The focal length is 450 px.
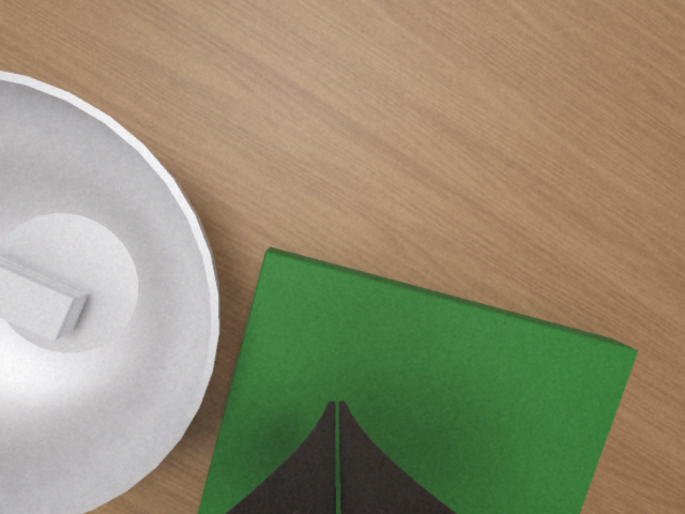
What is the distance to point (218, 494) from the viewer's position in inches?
8.94

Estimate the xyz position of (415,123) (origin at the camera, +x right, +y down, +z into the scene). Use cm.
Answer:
(3.8, -6.9, 23.1)

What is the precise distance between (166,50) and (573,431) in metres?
0.281

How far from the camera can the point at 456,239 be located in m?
0.240

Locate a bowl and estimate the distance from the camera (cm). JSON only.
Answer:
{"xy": [130, 316], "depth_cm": 23.2}

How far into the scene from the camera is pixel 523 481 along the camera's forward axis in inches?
9.25

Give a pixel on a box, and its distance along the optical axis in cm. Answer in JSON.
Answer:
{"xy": [417, 390], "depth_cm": 22.6}

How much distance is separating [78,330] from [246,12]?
0.595 ft

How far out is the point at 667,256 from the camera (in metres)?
0.247

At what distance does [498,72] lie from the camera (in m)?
0.230

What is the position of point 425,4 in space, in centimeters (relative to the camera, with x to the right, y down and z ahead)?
(4.1, -12.6, 22.4)

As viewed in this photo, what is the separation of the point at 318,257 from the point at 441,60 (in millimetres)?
118

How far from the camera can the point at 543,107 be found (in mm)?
234

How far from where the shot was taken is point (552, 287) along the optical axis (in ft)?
0.807

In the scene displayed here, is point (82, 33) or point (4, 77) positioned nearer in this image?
point (4, 77)

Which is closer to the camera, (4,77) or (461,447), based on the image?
(4,77)

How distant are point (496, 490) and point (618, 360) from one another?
9.2 centimetres

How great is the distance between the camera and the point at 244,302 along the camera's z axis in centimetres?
23.8
